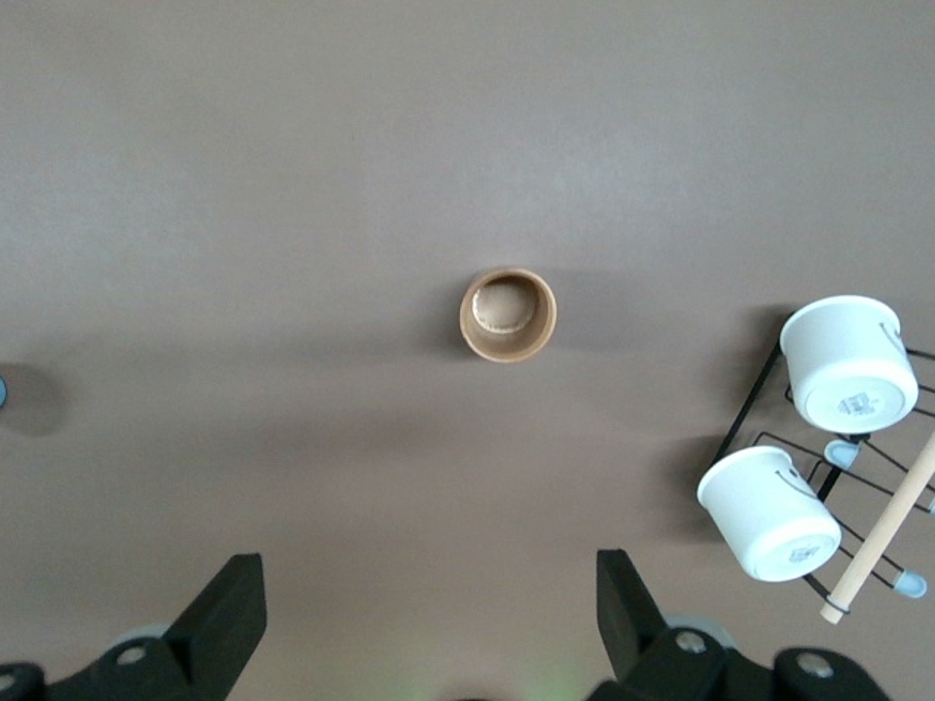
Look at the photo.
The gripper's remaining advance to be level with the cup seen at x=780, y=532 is 28.7 cm.
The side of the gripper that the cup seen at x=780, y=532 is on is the right.
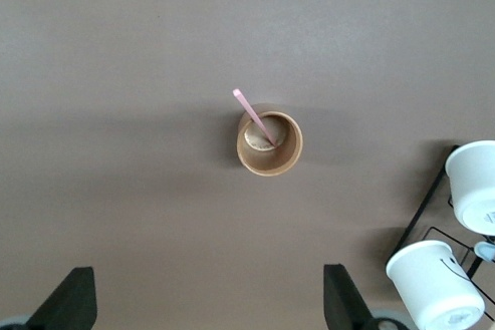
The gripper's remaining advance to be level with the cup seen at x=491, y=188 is 27.6 cm.
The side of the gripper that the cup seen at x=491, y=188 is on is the right.
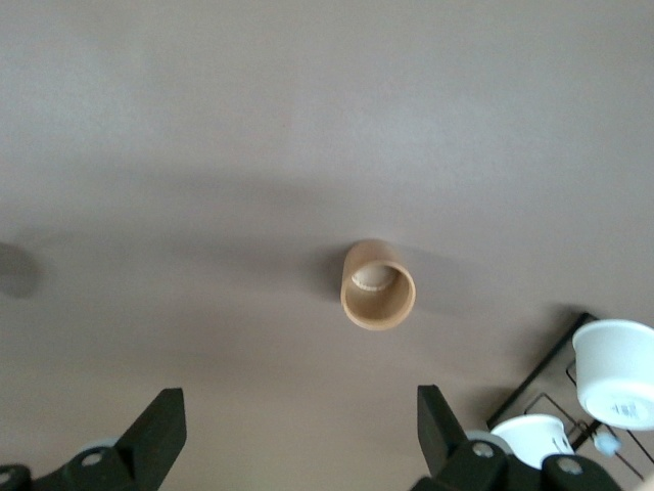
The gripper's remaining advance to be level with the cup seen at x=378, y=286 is 37.7 cm.
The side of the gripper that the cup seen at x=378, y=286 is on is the right.
